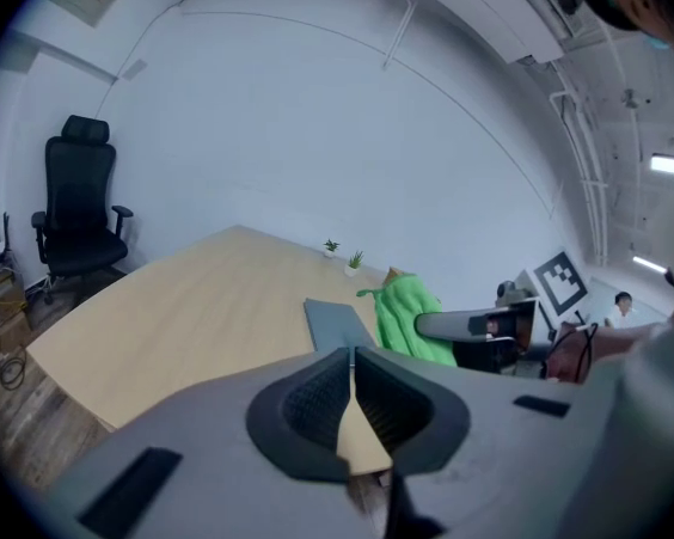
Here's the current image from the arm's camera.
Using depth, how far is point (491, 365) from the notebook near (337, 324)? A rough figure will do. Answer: 335mm
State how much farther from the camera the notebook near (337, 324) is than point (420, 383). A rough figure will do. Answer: 377mm
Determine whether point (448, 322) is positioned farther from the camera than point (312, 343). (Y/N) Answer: N
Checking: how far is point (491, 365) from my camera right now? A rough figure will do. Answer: 157mm
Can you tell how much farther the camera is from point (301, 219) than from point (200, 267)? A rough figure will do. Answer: 597mm
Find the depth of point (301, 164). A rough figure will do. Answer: 927mm
